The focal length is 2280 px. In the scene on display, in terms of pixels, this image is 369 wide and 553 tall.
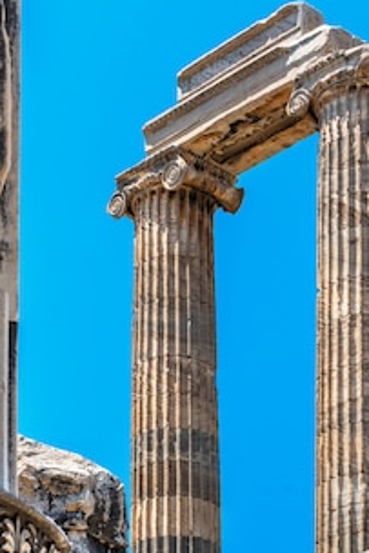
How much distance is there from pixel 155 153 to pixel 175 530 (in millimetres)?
4519

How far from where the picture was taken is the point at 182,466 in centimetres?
2348

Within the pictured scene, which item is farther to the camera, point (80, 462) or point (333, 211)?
point (333, 211)

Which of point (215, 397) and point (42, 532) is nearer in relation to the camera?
point (42, 532)

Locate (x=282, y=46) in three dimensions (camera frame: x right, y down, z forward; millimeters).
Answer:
(1035, -2423, 24016)

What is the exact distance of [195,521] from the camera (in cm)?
2313

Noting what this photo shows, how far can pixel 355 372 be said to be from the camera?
21.8 m

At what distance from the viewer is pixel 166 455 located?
2354 centimetres

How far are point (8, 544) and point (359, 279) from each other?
16.8 metres

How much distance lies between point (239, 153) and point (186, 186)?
2.44ft

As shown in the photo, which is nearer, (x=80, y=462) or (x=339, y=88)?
(x=80, y=462)

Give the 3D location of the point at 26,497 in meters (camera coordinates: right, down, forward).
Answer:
(-0.61, 0.85, 8.76)

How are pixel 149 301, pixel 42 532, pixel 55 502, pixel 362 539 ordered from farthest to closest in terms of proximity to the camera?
pixel 149 301, pixel 362 539, pixel 55 502, pixel 42 532

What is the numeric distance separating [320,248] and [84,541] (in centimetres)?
1409

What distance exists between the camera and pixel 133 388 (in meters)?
24.3

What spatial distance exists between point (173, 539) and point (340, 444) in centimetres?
233

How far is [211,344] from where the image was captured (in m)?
24.6

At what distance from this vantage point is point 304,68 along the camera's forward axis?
922 inches

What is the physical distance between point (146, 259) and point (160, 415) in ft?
6.56

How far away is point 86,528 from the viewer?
29.1 feet

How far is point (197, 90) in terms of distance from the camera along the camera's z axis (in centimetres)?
2489

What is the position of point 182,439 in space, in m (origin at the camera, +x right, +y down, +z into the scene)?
(-0.02, 1.69, 23.56)

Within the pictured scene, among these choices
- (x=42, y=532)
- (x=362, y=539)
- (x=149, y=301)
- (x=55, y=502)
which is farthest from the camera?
(x=149, y=301)
